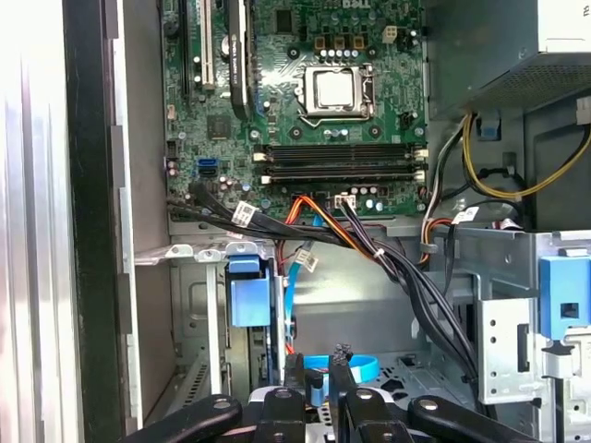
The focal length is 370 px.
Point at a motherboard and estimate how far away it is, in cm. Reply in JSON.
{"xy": [294, 97], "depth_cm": 34.3}
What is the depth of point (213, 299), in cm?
20.5
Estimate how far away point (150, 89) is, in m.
0.30
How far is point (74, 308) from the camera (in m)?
0.35
